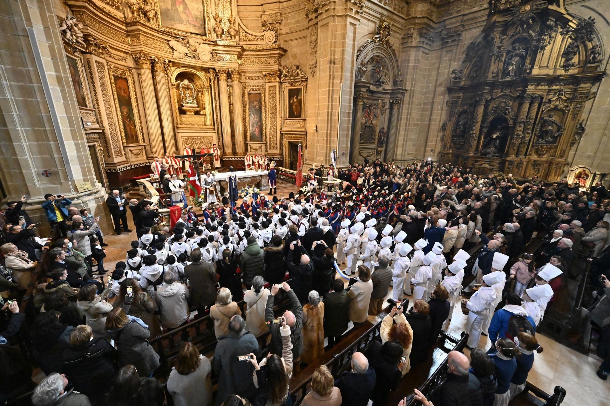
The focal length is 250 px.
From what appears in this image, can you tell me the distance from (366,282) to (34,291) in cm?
480

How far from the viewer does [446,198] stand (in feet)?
29.6

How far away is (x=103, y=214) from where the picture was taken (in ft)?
25.3

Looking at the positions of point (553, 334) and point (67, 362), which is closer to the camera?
point (67, 362)

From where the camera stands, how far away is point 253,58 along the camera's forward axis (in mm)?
15445

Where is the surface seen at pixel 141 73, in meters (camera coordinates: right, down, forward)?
(-8.16, -6.47, 12.60)

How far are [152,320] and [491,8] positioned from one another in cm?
2055

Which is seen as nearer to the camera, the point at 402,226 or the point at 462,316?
the point at 462,316

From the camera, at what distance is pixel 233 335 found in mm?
2557

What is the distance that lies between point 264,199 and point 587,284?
8850mm

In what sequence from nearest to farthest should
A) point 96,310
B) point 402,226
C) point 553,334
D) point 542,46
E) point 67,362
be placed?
point 67,362 < point 96,310 < point 553,334 < point 402,226 < point 542,46

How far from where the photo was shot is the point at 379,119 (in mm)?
16641

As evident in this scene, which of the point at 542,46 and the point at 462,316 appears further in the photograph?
the point at 542,46

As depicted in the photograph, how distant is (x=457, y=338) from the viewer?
14.4 ft

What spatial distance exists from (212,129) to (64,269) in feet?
44.4

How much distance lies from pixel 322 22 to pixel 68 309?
48.7 ft

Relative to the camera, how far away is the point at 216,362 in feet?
8.52

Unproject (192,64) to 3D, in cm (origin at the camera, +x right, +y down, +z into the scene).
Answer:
(-636, -779, 1424)

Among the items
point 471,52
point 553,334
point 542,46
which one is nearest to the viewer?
point 553,334

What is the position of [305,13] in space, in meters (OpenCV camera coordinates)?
(0.04, -10.16, 13.55)

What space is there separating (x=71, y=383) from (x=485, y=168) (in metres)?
18.9

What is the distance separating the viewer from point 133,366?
2.11 m

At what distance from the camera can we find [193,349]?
2.38 metres
